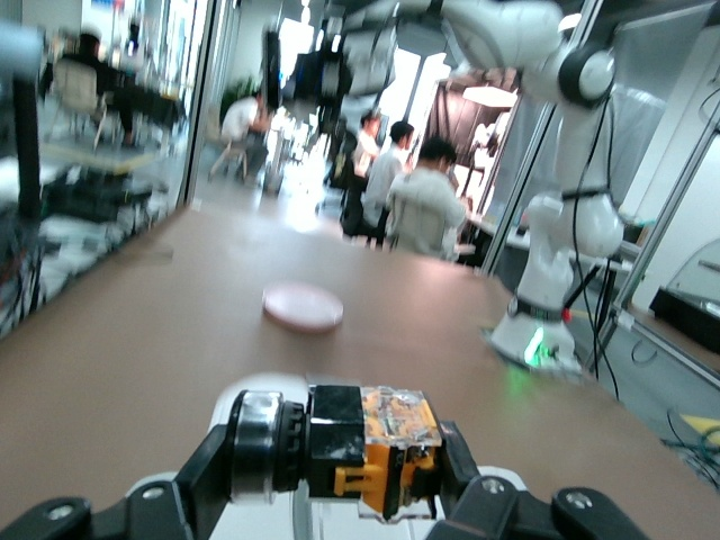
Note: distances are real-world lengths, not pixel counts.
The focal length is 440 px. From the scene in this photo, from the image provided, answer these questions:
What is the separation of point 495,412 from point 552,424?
0.381 feet

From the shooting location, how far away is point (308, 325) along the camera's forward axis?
89.3 centimetres

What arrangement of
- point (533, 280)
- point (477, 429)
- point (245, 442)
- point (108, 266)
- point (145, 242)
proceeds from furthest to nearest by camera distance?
1. point (145, 242)
2. point (533, 280)
3. point (108, 266)
4. point (477, 429)
5. point (245, 442)

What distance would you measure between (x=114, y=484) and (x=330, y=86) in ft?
1.666

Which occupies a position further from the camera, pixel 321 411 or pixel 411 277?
pixel 411 277

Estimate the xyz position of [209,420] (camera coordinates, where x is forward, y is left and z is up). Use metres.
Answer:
(0.595, 0.211, -0.199)

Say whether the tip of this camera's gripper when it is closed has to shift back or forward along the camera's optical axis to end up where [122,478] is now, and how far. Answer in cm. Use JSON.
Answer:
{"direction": "forward", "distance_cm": 31.2}

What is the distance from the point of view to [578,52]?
0.655 m

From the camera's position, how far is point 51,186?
1128mm

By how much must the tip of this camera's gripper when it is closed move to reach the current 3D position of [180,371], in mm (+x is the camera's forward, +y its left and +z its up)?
(511, 274, -89)

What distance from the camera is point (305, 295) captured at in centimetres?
102.6

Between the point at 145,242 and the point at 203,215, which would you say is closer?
the point at 145,242

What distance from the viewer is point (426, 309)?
4.022 feet

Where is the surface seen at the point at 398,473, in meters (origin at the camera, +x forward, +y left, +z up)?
(0.128, -0.010, -0.058)

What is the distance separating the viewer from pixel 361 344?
36.27 inches

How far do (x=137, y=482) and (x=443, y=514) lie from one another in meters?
0.501

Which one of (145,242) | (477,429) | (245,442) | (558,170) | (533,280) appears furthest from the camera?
(145,242)

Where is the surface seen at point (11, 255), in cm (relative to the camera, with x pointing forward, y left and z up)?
(76.6, 62.3, 3.3)

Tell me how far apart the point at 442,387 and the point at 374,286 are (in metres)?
0.503

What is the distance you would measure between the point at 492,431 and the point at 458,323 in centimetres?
46.1

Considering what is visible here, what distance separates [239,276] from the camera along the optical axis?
1.087m

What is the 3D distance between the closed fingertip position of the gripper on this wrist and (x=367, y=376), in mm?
658

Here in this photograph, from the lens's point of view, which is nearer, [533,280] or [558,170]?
[558,170]

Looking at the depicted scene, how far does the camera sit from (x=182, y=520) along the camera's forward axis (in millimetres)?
96

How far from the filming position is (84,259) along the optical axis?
2.948 ft

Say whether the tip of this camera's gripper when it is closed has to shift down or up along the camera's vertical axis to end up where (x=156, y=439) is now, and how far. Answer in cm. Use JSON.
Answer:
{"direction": "down", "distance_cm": 14.3}

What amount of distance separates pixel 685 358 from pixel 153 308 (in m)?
1.667
